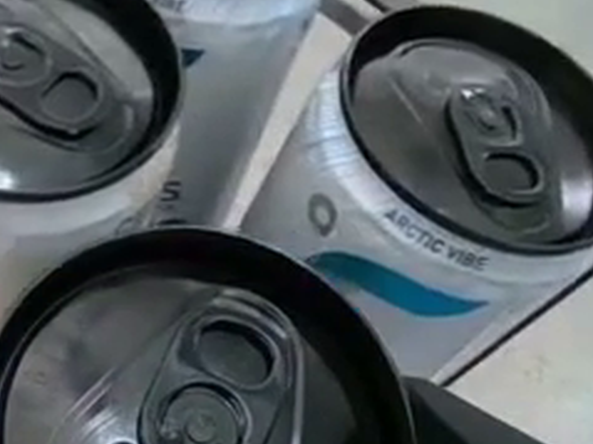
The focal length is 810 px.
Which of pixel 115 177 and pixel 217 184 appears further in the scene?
pixel 217 184

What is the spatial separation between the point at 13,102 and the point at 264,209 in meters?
0.059

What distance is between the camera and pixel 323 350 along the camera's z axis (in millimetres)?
102

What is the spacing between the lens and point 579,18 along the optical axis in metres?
2.052

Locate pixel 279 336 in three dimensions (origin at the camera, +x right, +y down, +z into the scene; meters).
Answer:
(-0.002, 0.014, 0.100)

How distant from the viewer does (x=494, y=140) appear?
14.6 cm

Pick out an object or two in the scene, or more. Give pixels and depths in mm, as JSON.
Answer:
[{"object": "can", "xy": [192, 440], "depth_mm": 90}]

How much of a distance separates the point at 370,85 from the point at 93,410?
0.078 meters

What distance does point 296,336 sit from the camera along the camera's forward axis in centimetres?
10.0

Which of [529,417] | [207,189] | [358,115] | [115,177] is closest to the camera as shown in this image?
[115,177]

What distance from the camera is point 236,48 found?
0.151 metres

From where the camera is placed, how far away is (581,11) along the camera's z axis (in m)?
2.076

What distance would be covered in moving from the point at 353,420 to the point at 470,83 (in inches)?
2.94

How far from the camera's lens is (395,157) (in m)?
0.136

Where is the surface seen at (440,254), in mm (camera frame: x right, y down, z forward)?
(22, 5, 135)

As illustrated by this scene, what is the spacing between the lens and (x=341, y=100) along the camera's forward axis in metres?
0.138

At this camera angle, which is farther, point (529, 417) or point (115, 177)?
point (529, 417)
